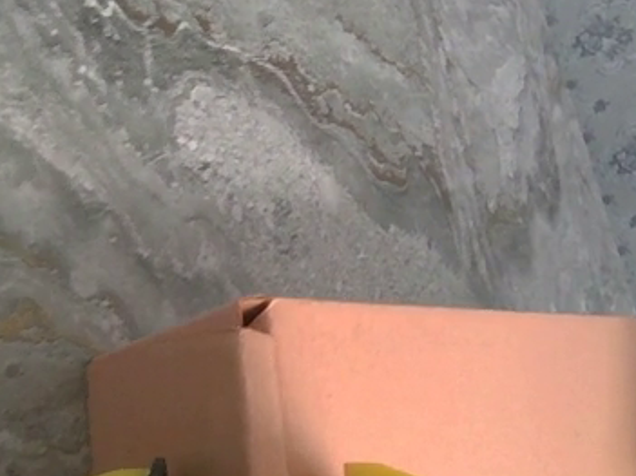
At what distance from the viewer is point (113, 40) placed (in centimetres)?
13.9

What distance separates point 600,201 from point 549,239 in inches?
8.68

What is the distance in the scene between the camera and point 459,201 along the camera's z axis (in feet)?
1.00

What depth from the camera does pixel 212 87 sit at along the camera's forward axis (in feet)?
0.55

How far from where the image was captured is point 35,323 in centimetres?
10.7

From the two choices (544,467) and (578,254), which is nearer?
(544,467)

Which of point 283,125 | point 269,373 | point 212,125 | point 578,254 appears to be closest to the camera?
point 269,373

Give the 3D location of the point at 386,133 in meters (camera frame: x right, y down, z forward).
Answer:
(0.023, -0.037, 0.254)

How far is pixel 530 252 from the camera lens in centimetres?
38.5

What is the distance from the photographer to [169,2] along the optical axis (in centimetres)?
15.8

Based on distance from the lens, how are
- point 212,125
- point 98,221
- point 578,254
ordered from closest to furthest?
point 98,221
point 212,125
point 578,254

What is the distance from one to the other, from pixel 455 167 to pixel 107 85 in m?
0.20

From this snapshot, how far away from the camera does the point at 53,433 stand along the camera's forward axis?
0.347 ft

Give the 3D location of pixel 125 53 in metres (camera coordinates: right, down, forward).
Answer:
(-0.039, -0.038, 0.141)

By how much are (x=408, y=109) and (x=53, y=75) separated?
177 millimetres

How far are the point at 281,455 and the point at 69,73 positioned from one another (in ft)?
0.27

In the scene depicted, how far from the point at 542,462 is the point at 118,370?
8.3 cm

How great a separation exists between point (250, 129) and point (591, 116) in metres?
0.58

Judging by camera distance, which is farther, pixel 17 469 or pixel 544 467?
pixel 544 467

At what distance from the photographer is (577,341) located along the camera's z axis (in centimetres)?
16.7

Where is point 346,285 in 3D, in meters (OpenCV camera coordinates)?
(0.008, 0.013, 0.201)

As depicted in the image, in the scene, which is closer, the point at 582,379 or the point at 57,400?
the point at 57,400

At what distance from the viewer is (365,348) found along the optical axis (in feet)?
0.35
